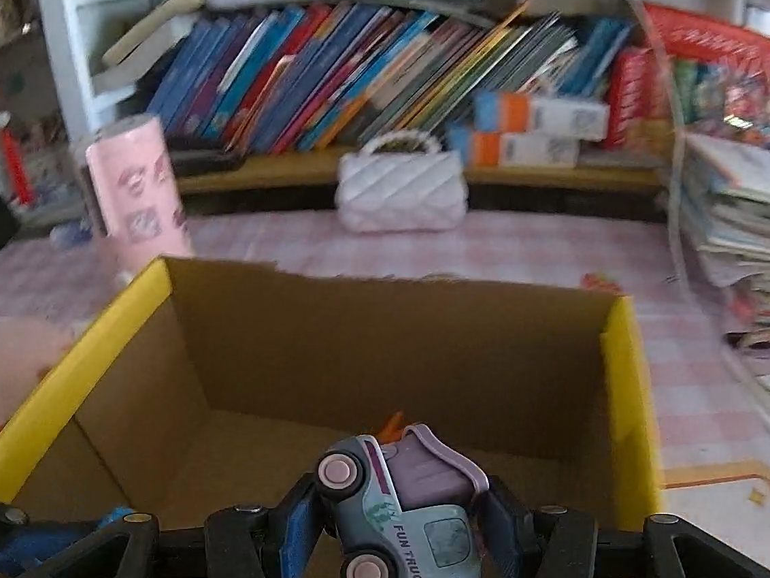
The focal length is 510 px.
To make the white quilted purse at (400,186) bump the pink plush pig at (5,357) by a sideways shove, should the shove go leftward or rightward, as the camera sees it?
leftward
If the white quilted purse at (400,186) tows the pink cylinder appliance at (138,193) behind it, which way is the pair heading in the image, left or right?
right
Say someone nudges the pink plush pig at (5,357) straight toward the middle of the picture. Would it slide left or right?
right
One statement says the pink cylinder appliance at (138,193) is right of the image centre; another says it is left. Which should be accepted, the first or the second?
the second
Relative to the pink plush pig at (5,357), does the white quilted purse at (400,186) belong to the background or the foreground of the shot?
the background
